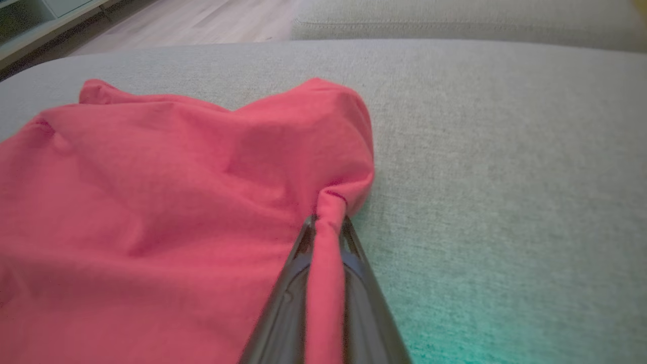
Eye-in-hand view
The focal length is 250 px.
Q1. how far is the spot at pixel (x=380, y=133) from the spot at pixel (x=458, y=174) in real life
A1. 4.8 cm

Q2. Of the two, the spot at pixel (x=417, y=236) and the spot at pixel (x=380, y=133), which one is farther back?
A2. The spot at pixel (x=380, y=133)

Q3. Report the point-to-point distance between the spot at pixel (x=537, y=196) and the spot at pixel (x=522, y=94).
A3. 8.8 cm

Q4. please estimate depth for the spot at pixel (x=522, y=94)
A4. 15.7 cm

Q5. If I'm looking through this camera, how far away is the spot at pixel (x=537, y=196)?
A5. 11.0 cm

Q6. What's the camera's distance to the spot at pixel (x=307, y=70)?
A6. 20.5 cm

Q7. checking depth order, the spot at pixel (x=595, y=315) or the spot at pixel (x=458, y=174) nearer the camera?
A7. The spot at pixel (x=595, y=315)

Q8. Estimate the true distance between the spot at pixel (x=595, y=315) and the spot at pixel (x=417, y=236).
A8. 6.6 cm

